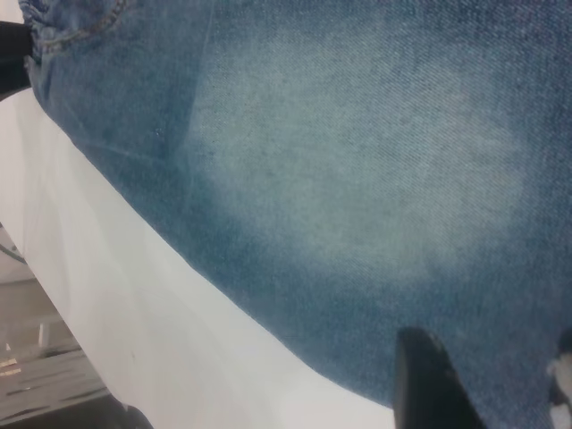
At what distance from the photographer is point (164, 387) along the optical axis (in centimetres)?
38.9

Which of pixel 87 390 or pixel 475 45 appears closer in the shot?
pixel 475 45

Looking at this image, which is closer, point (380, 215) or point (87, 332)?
point (380, 215)

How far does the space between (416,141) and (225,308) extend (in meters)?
0.166

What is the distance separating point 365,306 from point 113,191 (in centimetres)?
26.0

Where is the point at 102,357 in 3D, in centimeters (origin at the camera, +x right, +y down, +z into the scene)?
(-15.3, 11.8, 46.9)

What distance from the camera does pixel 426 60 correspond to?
0.646 feet

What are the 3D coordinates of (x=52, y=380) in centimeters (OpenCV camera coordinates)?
(-53.9, 37.9, 129.0)

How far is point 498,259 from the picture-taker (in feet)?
0.615

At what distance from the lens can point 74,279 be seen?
1.641ft

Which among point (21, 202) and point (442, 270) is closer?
point (442, 270)

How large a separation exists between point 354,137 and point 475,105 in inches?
2.02

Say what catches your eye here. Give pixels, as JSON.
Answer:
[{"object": "leg", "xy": [357, 179]}]

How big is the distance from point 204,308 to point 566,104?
23.7 cm

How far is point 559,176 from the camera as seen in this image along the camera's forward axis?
0.563ft

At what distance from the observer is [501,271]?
0.187 metres

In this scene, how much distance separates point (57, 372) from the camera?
52.08 inches

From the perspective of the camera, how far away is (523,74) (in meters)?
0.176
